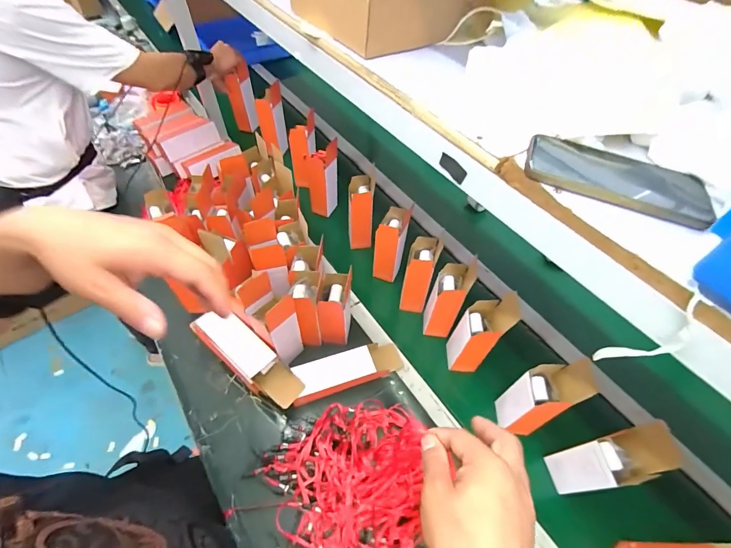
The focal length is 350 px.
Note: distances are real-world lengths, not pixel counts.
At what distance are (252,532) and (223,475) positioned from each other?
107 millimetres

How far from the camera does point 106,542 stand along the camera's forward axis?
0.925ft

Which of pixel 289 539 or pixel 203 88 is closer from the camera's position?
pixel 289 539

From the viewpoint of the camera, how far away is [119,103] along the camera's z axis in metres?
1.215

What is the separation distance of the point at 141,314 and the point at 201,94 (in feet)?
3.736

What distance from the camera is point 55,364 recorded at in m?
1.495

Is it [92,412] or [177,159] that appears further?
[92,412]

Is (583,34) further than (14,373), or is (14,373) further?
(14,373)

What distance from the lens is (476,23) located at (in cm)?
48.5

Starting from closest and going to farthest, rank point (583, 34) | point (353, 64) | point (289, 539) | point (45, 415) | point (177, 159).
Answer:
point (583, 34) → point (353, 64) → point (289, 539) → point (177, 159) → point (45, 415)

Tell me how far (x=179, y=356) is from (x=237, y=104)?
85.7cm

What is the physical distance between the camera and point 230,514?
59.6 cm

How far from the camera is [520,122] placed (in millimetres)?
521

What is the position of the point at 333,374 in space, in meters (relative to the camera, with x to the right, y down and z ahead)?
(-0.066, 0.203, 0.708)

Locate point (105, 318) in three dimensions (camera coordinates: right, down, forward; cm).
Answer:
(-109.9, 18.7, 147.9)

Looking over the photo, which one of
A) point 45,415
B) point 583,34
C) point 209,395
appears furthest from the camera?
point 45,415

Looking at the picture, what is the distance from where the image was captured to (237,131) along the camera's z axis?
1257 mm

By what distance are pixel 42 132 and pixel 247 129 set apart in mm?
601

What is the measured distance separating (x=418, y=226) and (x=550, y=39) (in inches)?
24.27

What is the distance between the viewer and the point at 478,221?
108.2 centimetres

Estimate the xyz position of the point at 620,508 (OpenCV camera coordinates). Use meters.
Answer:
(0.488, 0.449, 0.672)

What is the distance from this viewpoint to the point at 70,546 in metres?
0.263

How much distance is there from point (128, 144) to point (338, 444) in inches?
45.04
